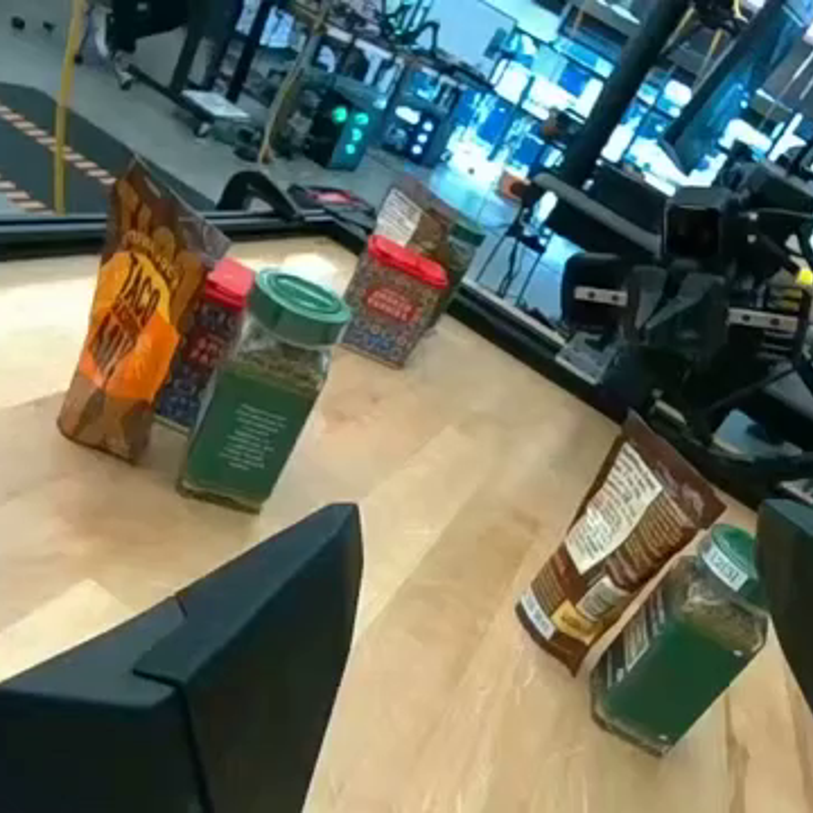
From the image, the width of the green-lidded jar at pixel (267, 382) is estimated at 41 millimeters.
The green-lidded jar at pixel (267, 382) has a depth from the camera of 311 millimeters.
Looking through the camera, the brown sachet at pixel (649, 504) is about 343 millimeters away.
